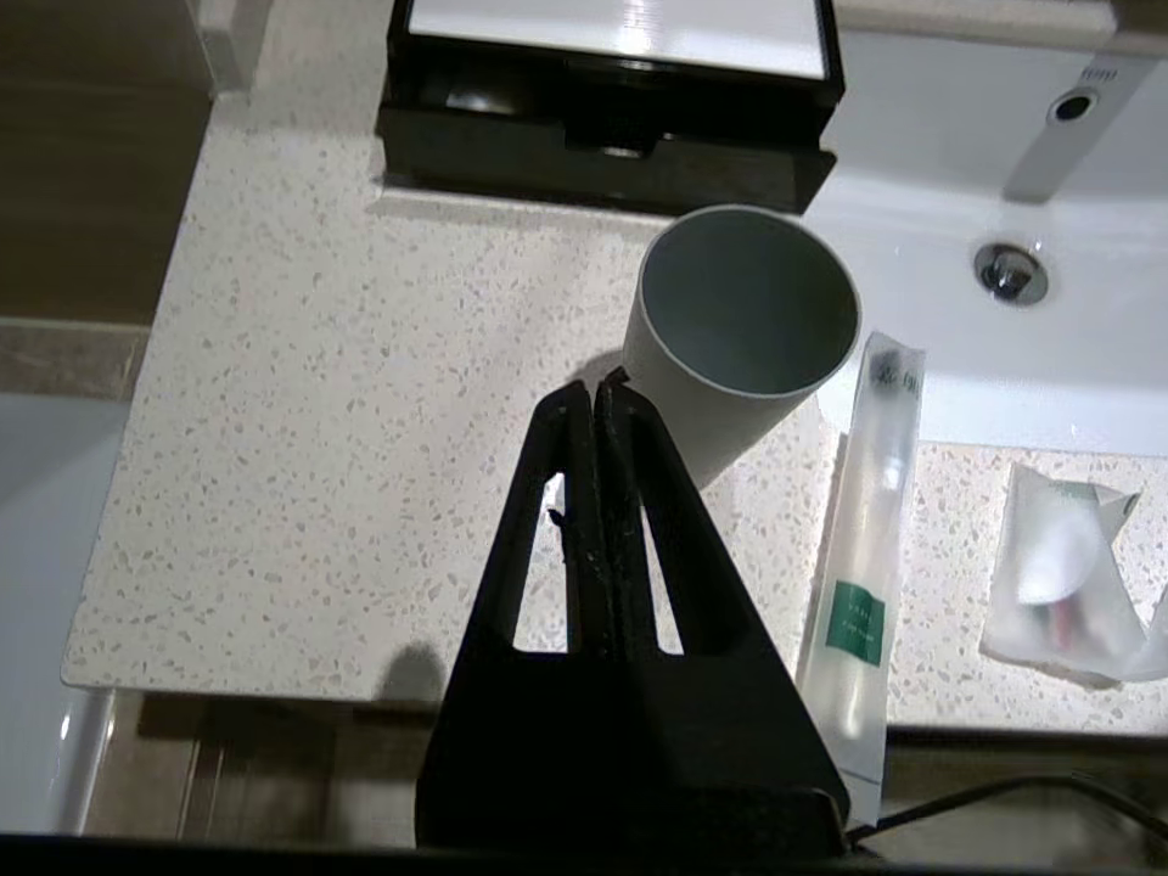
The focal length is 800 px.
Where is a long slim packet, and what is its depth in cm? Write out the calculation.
Location: (862, 572)
Edges: (815, 571), (900, 580)
Span in the image = √((900 - 815)² + (580 - 571)²) = 85 px
Physical span ≈ 3.7 cm
Distance from the camera = focal length · physical span / span in the image = 800 · 3.7 / 85 = 34.8 cm
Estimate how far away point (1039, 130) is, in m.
0.554
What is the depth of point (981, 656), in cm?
33.6
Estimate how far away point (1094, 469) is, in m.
0.374
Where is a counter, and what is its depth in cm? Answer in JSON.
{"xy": [332, 462], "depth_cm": 34.9}
